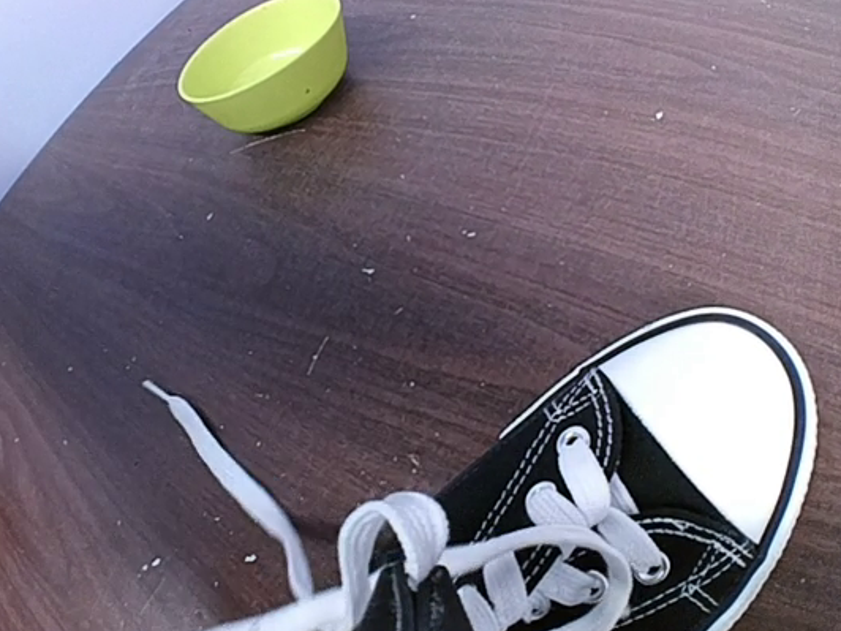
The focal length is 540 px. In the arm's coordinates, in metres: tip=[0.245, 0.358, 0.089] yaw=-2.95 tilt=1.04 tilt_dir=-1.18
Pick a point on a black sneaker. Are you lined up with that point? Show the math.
Black sneaker: at (623, 524)
Going straight down, the gripper lands at: (495, 597)
Error right in the image: about 0.041 m
Error up in the image: about 0.013 m
Image right, in the arm's axes = (cos(yaw), sin(yaw)) = (cos(-2.95), sin(-2.95)) = (-0.982, -0.190)
Image up, in the arm's axes = (-sin(yaw), cos(yaw)) = (0.190, -0.982)
Move = error right * image right + error up * image up = 0.041 * (-0.982, -0.190) + 0.013 * (0.190, -0.982) = (-0.038, -0.021) m
New position = tip + move = (0.245, 0.358) + (-0.038, -0.021) = (0.207, 0.337) m
Distance to move = sqrt((-0.038)^2 + (-0.021)^2) = 0.043 m
Lined up (within 0.02 m)? 0.043 >= 0.02, so no
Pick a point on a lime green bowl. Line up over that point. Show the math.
Lime green bowl: at (267, 86)
Going straight down, the gripper lands at: (495, 597)
Error right in the image: about -0.087 m
Error up in the image: about 0.239 m
Image right, in the arm's axes = (cos(yaw), sin(yaw)) = (cos(-2.95), sin(-2.95)) = (-0.982, -0.190)
Image up, in the arm's axes = (-sin(yaw), cos(yaw)) = (0.190, -0.982)
Move = error right * image right + error up * image up = -0.087 * (-0.982, -0.190) + 0.239 * (0.190, -0.982) = (0.131, -0.218) m
New position = tip + move = (0.245, 0.358) + (0.131, -0.218) = (0.376, 0.140) m
Distance to move = sqrt(0.131^2 + (-0.218)^2) = 0.254 m
Lined up already (within 0.02 m)? 0.254 >= 0.02, so no
